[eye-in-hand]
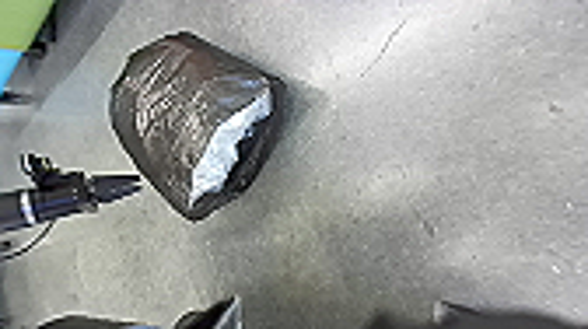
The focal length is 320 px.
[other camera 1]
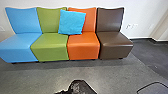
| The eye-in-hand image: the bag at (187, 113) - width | 0.313m |
